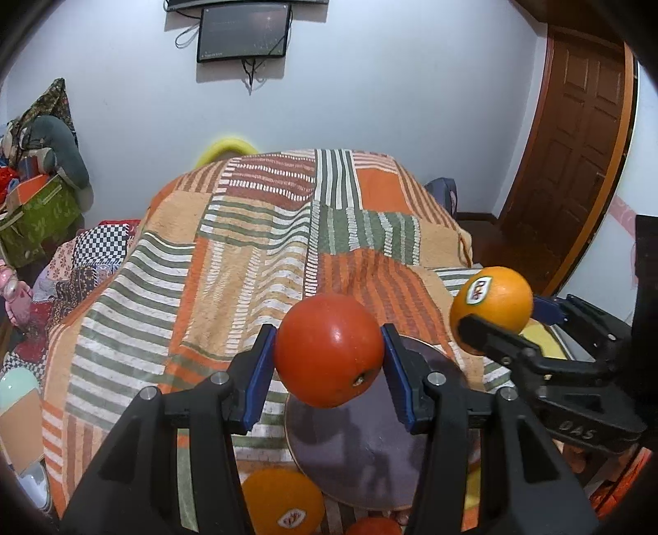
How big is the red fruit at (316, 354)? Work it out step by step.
Physical size ≈ 4.6 cm
Edge pixels: (279, 376), (377, 321)
Size in the image = √((377 - 279)² + (376 - 321)²) = 112 px
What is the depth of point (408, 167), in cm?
142.4
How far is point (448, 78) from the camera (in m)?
1.055
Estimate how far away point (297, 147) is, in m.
1.178
